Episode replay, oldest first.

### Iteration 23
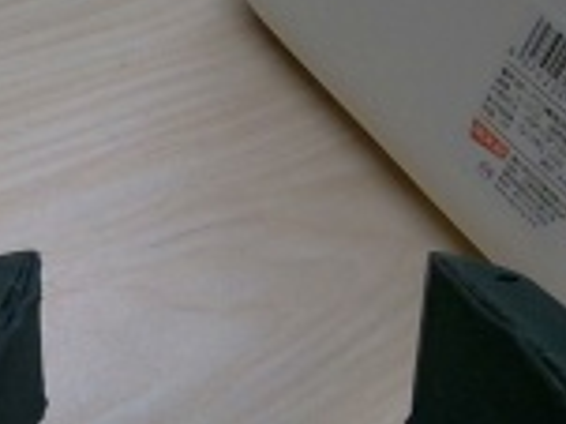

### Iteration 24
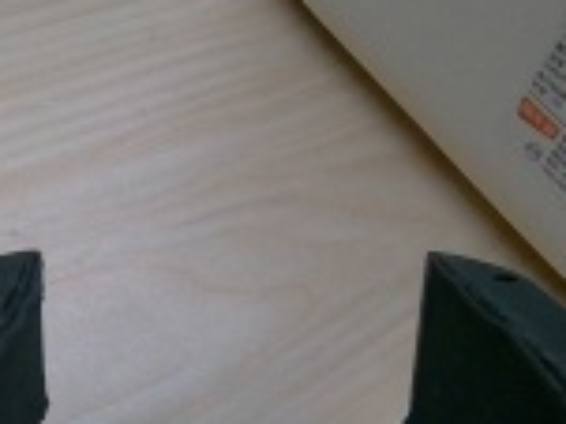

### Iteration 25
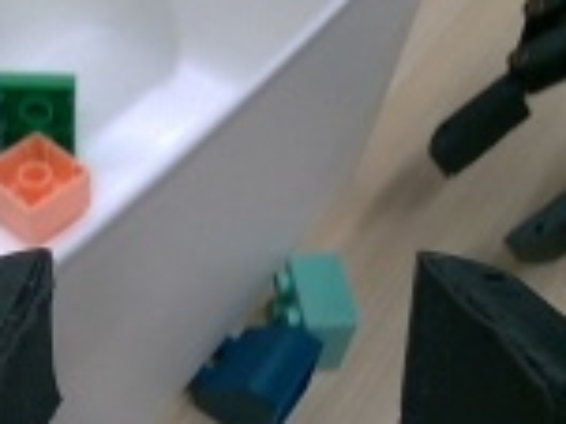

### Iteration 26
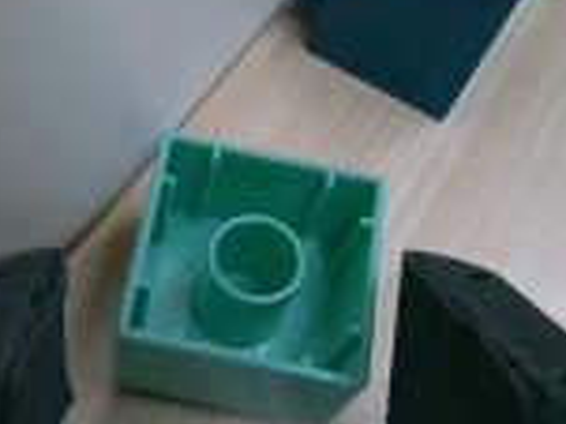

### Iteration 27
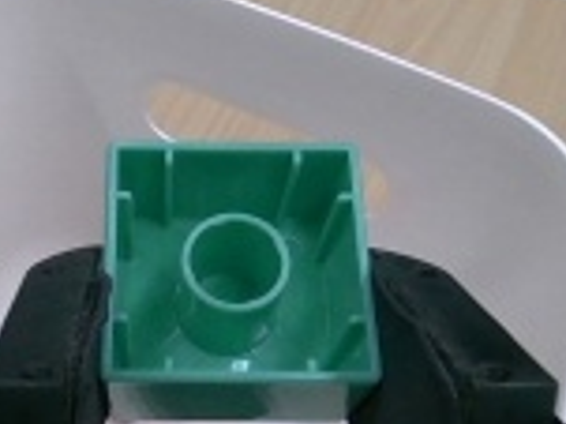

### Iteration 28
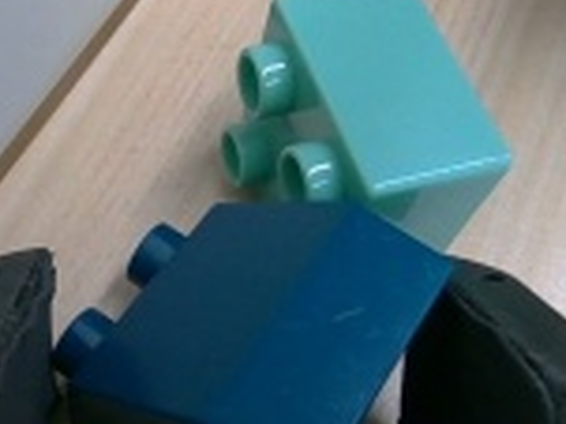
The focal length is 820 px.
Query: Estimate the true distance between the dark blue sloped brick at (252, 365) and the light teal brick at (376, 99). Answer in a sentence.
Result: Taking depth into account, the dark blue sloped brick at (252, 365) and the light teal brick at (376, 99) are 3.8 cm apart.
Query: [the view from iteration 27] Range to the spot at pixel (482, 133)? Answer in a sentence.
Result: From the lens, the spot at pixel (482, 133) is about 22.7 cm away.
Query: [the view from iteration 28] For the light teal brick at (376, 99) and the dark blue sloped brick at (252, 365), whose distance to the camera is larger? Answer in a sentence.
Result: Comparing how far the light teal brick at (376, 99) and the dark blue sloped brick at (252, 365) are from the camera, the farther is the light teal brick.
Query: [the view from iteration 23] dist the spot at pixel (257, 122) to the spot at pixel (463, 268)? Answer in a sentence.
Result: Measured in 3D, the distance from the spot at pixel (257, 122) to the spot at pixel (463, 268) is 12.0 cm.
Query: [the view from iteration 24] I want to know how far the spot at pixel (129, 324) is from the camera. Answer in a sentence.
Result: The distance from the camera to the spot at pixel (129, 324) is 16.0 cm.
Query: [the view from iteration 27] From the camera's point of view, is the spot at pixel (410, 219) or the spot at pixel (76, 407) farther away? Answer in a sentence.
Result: Between the spot at pixel (410, 219) and the spot at pixel (76, 407), the one that lies farther from the camera is the spot at pixel (410, 219).
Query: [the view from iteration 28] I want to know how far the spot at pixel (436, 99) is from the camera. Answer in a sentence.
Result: The image puts the spot at pixel (436, 99) at a depth of 10.2 cm.
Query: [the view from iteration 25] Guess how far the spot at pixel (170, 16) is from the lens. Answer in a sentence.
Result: The camera is separated from the spot at pixel (170, 16) by 39.3 cm.
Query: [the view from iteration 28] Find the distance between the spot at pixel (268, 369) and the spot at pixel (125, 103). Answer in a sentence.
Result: The vector from the spot at pixel (268, 369) to the spot at pixel (125, 103) has a length of 7.1 cm.
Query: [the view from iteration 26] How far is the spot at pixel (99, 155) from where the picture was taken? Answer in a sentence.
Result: The depth of the spot at pixel (99, 155) is 9.7 cm.
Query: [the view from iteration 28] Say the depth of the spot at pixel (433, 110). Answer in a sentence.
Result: Seen from the camera, the spot at pixel (433, 110) lies at a depth of 10.1 cm.
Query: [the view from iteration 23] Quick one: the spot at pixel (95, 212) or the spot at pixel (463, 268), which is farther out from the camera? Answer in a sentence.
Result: Between the spot at pixel (95, 212) and the spot at pixel (463, 268), the one that lies farther from the camera is the spot at pixel (95, 212).
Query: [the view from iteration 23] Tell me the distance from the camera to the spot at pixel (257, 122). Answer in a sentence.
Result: The camera sees the spot at pixel (257, 122) at a depth of 21.4 cm.
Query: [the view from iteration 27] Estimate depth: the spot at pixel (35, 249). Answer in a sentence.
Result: The camera sees the spot at pixel (35, 249) at a depth of 31.0 cm.
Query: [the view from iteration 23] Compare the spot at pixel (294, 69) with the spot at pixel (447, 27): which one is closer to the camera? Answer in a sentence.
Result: Comparing how far the spot at pixel (294, 69) and the spot at pixel (447, 27) are from the camera, the nearer is the spot at pixel (447, 27).
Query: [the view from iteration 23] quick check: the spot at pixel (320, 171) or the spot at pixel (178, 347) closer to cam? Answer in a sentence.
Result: From the camera's viewpoint, the closer of the spot at pixel (320, 171) and the spot at pixel (178, 347) is the spot at pixel (178, 347).
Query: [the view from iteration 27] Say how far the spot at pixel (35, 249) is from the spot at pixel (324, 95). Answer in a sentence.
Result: Measured point to point, the spot at pixel (35, 249) and the spot at pixel (324, 95) are 13.7 cm apart.
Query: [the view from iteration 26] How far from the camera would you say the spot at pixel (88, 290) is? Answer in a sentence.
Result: The spot at pixel (88, 290) has a depth from the camera of 12.3 cm.
